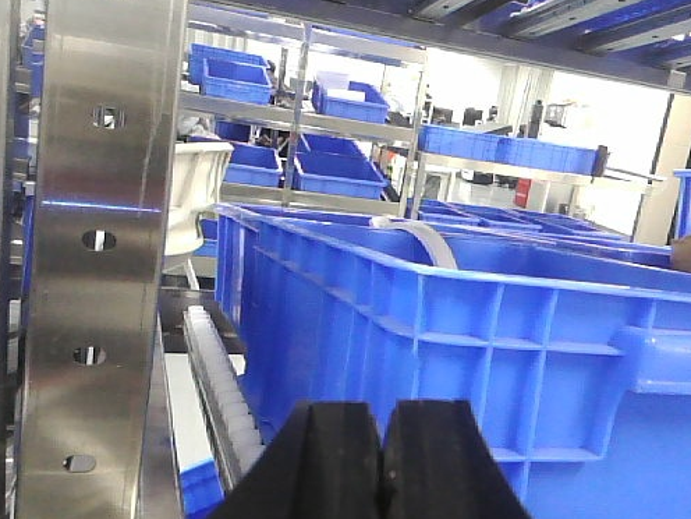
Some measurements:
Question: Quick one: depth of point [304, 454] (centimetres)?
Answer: 9.5

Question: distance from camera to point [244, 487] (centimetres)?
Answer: 8.6

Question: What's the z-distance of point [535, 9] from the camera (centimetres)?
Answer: 102.1

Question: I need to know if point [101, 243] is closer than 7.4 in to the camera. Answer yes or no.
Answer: no

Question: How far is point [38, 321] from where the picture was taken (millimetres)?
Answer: 266

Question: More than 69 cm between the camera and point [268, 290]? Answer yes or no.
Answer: no

